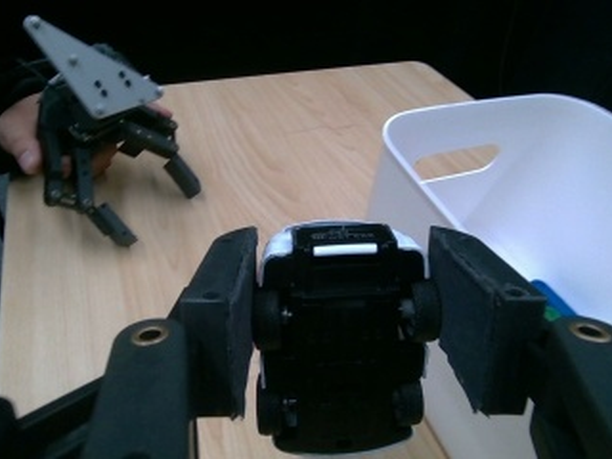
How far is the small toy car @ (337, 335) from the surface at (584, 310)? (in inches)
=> About 12.6 in apart.
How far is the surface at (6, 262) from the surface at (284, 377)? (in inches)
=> About 12.8 in apart.
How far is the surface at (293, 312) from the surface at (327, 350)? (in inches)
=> About 0.5 in apart.
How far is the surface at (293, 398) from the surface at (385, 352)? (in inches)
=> About 0.9 in apart.
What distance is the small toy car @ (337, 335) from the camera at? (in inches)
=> The depth is 3.6 in.
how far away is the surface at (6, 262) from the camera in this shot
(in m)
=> I'd say 0.325 m.
